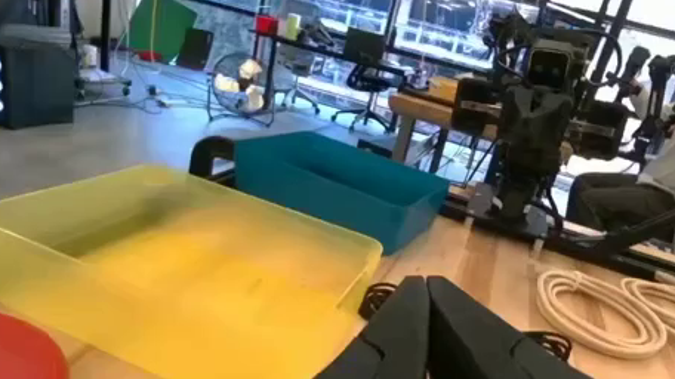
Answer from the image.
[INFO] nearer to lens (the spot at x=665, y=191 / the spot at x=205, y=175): The spot at x=205, y=175
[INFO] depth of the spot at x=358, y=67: 4.30 m
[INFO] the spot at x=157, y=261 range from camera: 0.45 m
